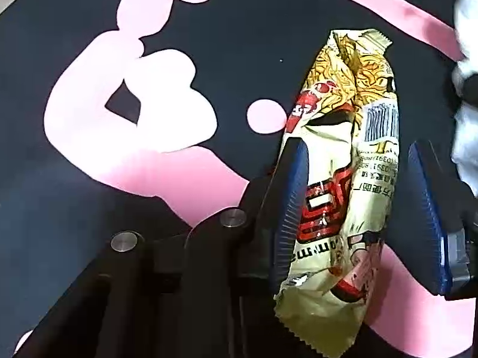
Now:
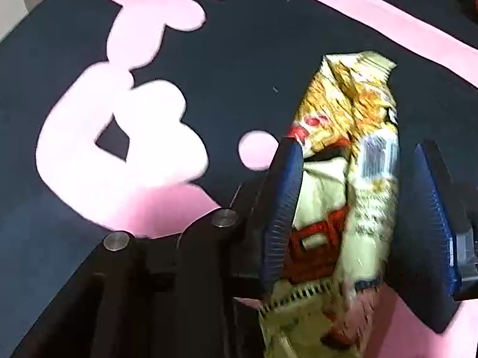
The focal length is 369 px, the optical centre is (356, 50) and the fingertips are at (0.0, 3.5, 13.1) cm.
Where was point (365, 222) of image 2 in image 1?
[370, 179]
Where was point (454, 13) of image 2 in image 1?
[446, 1]
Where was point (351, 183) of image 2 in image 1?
[355, 146]
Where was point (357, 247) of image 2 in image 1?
[363, 203]
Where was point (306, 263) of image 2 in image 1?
[312, 221]
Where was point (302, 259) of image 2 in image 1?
[309, 218]
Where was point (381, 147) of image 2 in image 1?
[383, 113]
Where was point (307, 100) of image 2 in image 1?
[315, 69]
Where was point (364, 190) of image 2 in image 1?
[367, 152]
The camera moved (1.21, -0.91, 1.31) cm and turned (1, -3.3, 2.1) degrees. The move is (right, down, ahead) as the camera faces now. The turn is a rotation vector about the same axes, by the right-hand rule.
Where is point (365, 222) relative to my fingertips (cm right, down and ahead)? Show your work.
Same point in image 1: (370, 179)
Lens distortion: too large to triangulate
Estimated depth ~ 11.9 cm
Right of the camera ~ 0.3 cm
Down from the camera ~ 6.0 cm
From the fingertips = (right, down, depth) - fingertips = (0.3, 6.0, 11.9) - (0.0, 3.5, 13.1) = (0.3, 2.5, -1.2) cm
Between the fingers? no
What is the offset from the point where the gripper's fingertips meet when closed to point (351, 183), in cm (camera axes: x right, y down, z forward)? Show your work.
Same point in image 1: (355, 146)
Lens distortion: too large to triangulate
Estimated depth ~ 13.0 cm
Right of the camera ~ -0.2 cm
Down from the camera ~ 4.9 cm
From the fingertips = (right, down, depth) - fingertips = (-0.2, 4.9, 13.0) - (0.0, 3.5, 13.1) = (-0.2, 1.4, -0.1) cm
Between the fingers? maybe
